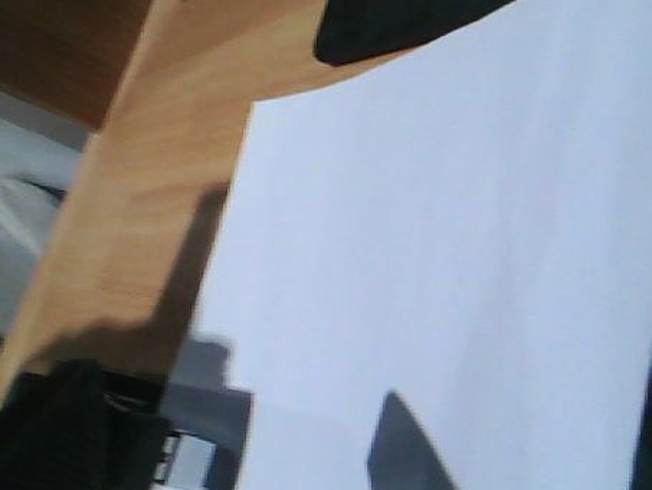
The offset in depth of the spot at (108,55) relative to the spot at (243,440) is 10.1in.
The spot at (160,104) is at a depth of 17.3in.
The z-distance from the camera to the spot at (134,260) is 14.9in.
